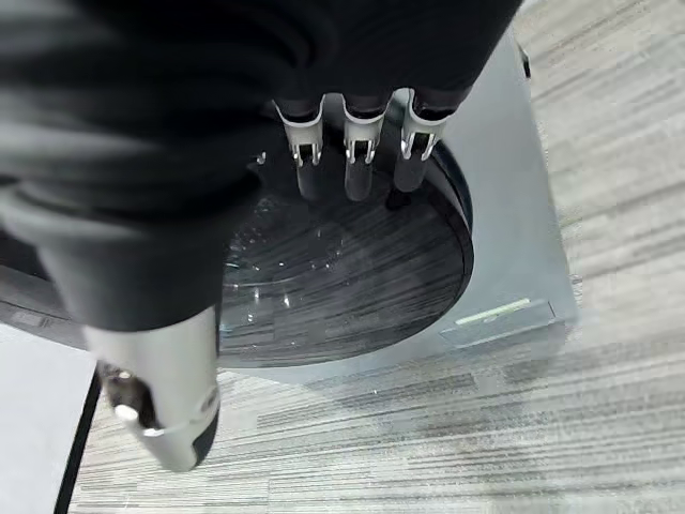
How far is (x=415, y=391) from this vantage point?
2.030 feet

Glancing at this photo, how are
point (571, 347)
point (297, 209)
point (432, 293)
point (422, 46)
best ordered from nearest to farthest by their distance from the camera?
point (422, 46)
point (297, 209)
point (432, 293)
point (571, 347)

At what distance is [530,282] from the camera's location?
1.405 feet

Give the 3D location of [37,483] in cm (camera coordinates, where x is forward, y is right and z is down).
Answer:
(109.4, -94.4, 68.9)

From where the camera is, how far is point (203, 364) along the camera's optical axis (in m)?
0.091

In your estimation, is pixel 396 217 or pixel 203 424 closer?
pixel 203 424

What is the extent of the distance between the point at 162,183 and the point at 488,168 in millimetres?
274

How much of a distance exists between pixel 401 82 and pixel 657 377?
568 mm

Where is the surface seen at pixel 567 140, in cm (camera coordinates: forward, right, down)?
(61.8, 44.1, -24.1)

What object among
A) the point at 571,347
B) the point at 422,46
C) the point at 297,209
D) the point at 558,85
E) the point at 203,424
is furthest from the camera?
the point at 558,85

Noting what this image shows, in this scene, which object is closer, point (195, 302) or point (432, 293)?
point (195, 302)

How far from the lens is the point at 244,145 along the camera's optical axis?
6.2 cm

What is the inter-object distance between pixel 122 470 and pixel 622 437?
56.72 inches

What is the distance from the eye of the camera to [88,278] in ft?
0.204

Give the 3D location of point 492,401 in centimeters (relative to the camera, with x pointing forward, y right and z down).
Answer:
(53.6, 26.4, 20.2)

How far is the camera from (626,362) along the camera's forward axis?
456mm

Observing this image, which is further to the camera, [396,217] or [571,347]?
[571,347]

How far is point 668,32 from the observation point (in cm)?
57.2

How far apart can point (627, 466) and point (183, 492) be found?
100.7cm

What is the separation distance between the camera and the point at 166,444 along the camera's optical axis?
105mm

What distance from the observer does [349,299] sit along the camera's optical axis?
0.382 metres

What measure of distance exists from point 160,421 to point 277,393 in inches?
31.51

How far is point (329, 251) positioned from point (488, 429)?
42.0 cm
